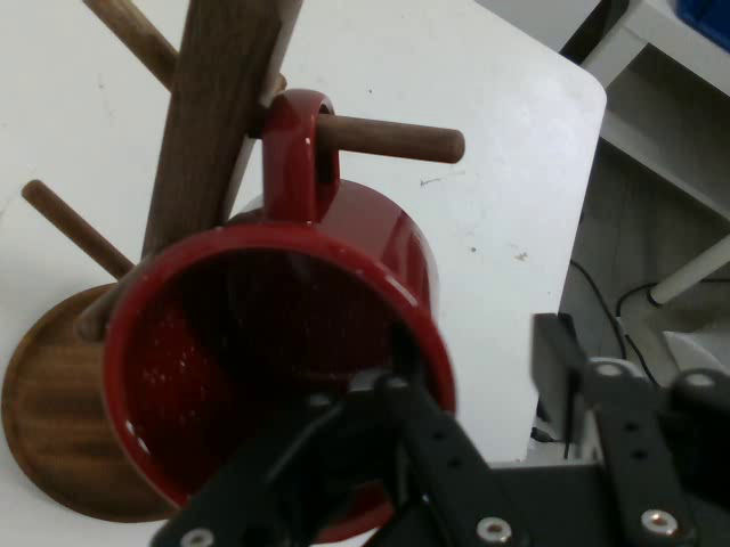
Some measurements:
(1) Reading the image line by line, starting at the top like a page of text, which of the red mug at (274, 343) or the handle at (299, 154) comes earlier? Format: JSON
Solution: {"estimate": "the handle"}
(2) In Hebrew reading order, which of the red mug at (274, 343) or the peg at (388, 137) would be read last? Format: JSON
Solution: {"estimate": "the red mug"}
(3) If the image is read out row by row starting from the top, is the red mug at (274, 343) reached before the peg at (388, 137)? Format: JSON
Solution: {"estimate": "no"}
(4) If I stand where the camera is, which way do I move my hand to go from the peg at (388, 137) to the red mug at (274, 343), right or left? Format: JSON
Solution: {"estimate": "left"}
